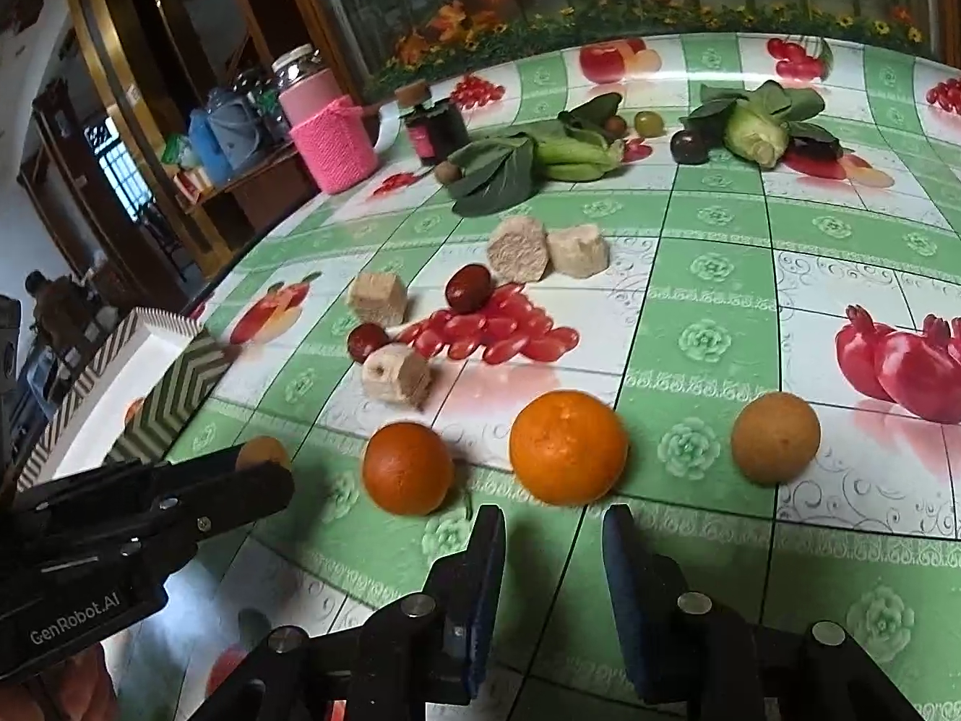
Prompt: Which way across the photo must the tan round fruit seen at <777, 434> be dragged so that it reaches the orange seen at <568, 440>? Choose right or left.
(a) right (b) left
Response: b

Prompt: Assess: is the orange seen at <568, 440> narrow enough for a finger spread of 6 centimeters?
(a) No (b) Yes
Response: b

